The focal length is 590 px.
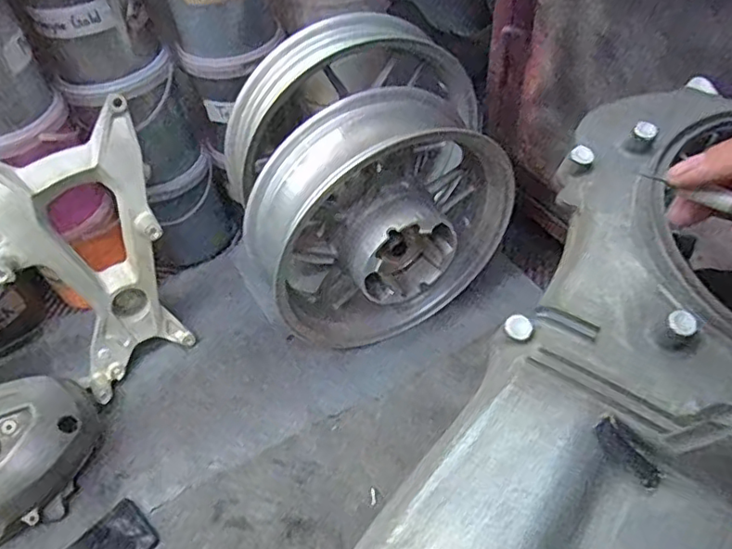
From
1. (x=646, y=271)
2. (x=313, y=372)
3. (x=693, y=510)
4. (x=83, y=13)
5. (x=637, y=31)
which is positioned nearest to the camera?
(x=693, y=510)

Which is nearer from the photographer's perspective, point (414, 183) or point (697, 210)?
point (697, 210)

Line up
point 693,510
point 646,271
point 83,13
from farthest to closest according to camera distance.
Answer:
1. point 83,13
2. point 646,271
3. point 693,510

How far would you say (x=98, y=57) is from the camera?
77.7 cm

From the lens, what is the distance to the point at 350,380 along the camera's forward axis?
2.782ft

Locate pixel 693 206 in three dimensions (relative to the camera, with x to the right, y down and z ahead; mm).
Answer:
(125, -26, 227)

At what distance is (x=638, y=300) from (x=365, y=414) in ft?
1.973

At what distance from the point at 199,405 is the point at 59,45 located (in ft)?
1.689

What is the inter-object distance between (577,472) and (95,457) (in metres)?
0.738

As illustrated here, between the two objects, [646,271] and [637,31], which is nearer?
[646,271]

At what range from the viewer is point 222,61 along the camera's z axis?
2.711 feet

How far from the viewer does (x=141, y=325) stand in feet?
2.855

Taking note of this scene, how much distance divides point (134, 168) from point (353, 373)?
16.52 inches

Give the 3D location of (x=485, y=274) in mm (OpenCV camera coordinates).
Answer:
(184, -1, 912)

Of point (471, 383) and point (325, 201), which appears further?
point (471, 383)

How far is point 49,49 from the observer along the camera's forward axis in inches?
29.56

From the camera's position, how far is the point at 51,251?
77.5 centimetres

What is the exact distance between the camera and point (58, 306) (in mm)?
961

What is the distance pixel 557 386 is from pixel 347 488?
0.578 meters

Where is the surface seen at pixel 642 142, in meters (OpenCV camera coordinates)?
(0.133, -0.064, 0.288)

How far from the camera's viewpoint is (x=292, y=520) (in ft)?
2.392

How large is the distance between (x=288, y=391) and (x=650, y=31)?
0.633 m

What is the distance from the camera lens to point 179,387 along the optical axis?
2.818 ft
